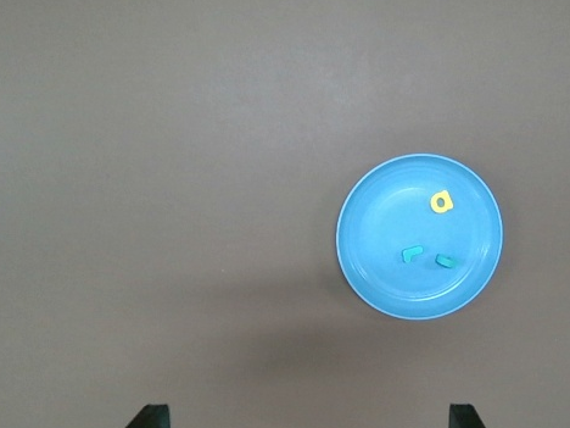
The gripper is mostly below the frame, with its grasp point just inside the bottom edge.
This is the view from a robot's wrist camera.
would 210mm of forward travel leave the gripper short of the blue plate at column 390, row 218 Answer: yep
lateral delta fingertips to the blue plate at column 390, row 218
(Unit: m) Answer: right: 0.068m
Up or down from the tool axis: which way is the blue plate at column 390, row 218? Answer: up
